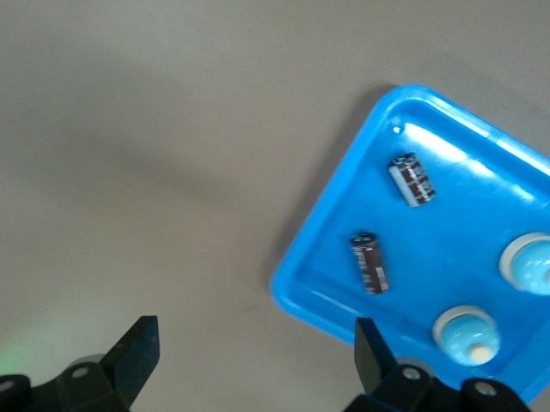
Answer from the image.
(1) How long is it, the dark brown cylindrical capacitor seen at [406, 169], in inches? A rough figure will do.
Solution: 2
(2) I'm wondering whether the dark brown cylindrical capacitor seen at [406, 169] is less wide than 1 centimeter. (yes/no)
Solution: no
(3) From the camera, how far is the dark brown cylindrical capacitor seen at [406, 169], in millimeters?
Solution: 310
